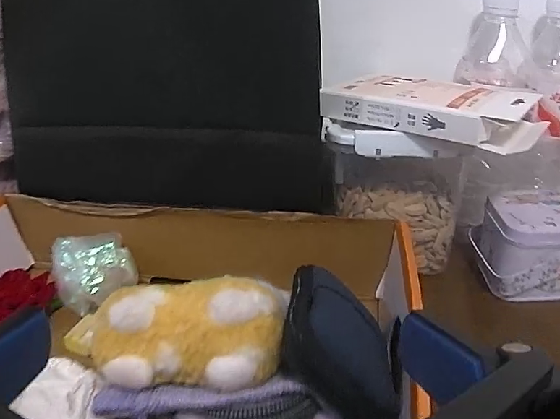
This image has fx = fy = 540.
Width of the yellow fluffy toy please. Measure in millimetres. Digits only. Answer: 52
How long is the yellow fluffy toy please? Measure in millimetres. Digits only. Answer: 94
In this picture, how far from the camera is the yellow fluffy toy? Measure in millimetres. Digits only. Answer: 251
